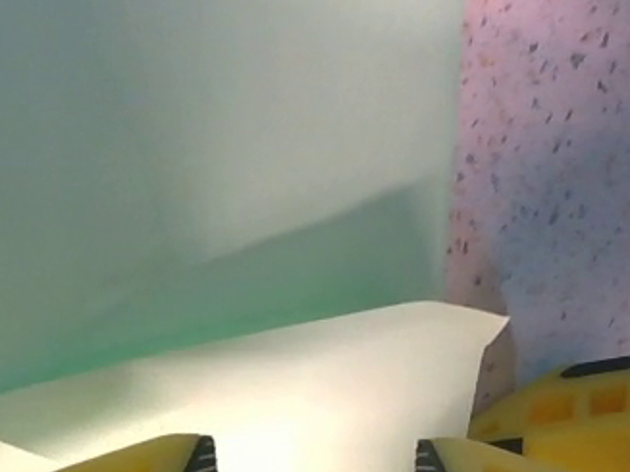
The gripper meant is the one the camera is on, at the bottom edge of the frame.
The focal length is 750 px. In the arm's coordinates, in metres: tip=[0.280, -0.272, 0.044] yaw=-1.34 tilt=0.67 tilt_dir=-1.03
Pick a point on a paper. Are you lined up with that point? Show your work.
Paper: at (155, 62)
Where the gripper would land if lowered straight down: (190, 364)
Offset right in the image ≈ -0.003 m
Offset up in the image ≈ 0.048 m
Image right, in the arm's axes = (cos(yaw), sin(yaw)) = (cos(-1.34), sin(-1.34)) = (0.229, -0.973)
Image up, in the arm's axes = (-sin(yaw), cos(yaw)) = (0.973, 0.229)
Move = offset right × image right + offset up × image up = -0.003 × (0.229, -0.973) + 0.048 × (0.973, 0.229) = (0.046, 0.014) m
Target = tip + move = (0.280, -0.272) + (0.046, 0.014) = (0.326, -0.258) m
Distance to move = √(0.046² + 0.014²) = 0.048 m
Lined up (within 0.02 m)? 0.048 ≥ 0.02, so no
